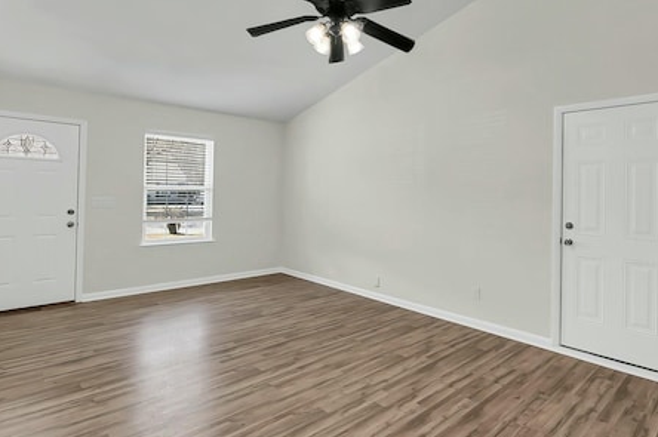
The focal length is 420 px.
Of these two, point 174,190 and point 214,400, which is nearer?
point 214,400

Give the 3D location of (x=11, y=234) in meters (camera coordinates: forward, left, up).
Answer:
(4.92, 3.34, -0.15)

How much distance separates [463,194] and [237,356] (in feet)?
8.56

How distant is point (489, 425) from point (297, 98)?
4743mm

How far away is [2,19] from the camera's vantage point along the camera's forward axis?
3.67m

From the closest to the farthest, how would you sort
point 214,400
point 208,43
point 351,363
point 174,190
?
point 214,400, point 351,363, point 208,43, point 174,190

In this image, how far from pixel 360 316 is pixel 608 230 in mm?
2586

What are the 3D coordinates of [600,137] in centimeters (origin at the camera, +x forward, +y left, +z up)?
(318, -224, 67)

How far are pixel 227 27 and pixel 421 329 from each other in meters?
3.48

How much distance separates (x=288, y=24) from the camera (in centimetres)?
265

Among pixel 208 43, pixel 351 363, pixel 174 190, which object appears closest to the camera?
pixel 351 363

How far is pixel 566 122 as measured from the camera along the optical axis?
338 cm

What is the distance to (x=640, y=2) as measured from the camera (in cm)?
288

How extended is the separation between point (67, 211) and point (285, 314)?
2.81 metres

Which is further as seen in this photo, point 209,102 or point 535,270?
point 209,102

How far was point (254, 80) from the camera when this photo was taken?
5.21 metres

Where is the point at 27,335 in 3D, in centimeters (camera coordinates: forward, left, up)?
(422, 269, -104)

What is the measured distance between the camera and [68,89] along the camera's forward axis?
5.12m

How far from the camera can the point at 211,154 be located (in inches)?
249

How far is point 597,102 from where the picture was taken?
3.16 meters

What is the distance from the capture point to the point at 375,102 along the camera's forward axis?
5.22 metres

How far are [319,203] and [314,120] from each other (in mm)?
1248

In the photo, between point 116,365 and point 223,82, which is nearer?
point 116,365
